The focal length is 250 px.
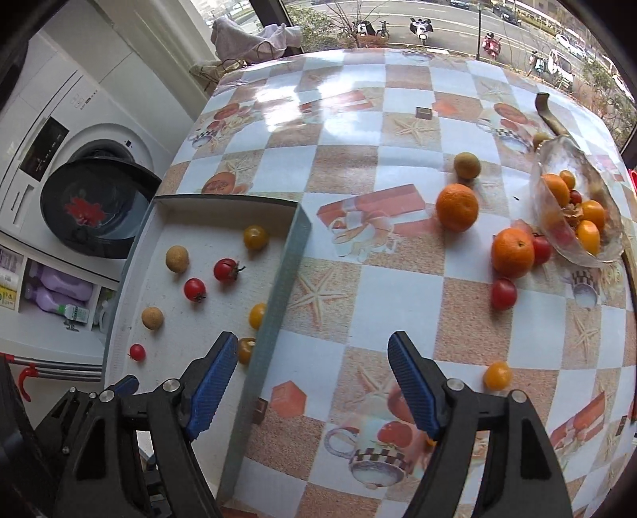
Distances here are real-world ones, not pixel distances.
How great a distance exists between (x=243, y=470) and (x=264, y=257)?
0.20 m

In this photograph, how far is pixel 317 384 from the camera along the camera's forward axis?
0.17 meters

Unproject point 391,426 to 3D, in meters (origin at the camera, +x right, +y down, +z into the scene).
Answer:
(0.058, 0.114, 0.149)

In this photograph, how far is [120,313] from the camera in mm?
230

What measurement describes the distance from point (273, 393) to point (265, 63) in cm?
52.2

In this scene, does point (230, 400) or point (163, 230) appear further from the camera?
point (163, 230)

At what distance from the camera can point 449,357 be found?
15.1 centimetres

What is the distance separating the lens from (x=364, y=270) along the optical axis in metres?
0.19

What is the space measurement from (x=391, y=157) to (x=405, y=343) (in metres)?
0.19

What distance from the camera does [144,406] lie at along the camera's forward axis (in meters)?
0.06

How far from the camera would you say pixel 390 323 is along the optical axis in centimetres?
17.2

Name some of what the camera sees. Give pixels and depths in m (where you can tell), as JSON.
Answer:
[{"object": "yellow tomato", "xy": [497, 375], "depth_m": 0.123}, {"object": "washing machine", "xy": [80, 159]}, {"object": "white box lid", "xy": [297, 239], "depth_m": 0.188}, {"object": "glass bowl", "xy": [597, 255]}, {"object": "brownish-green fruit", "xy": [467, 165], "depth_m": 0.168}]

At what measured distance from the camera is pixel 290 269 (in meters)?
0.19

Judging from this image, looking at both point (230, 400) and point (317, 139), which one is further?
point (317, 139)

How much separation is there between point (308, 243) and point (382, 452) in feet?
0.60

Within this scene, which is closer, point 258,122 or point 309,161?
point 309,161

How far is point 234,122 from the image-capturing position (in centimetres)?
30.4

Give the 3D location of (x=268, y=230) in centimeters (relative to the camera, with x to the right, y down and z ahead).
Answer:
(-4.0, -3.8, 22.1)
